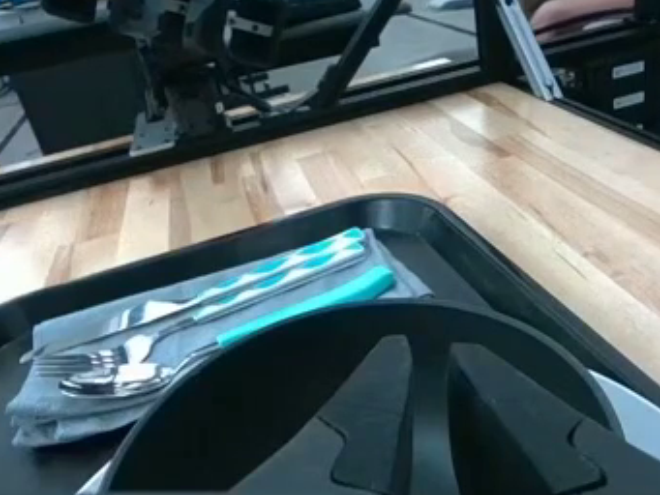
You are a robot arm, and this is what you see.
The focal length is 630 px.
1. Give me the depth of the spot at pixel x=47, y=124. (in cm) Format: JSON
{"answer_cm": 277.5}
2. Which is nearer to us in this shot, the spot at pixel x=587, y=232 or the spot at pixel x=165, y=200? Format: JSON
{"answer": "spot at pixel x=587, y=232"}
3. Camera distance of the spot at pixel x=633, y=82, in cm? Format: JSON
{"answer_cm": 81.0}
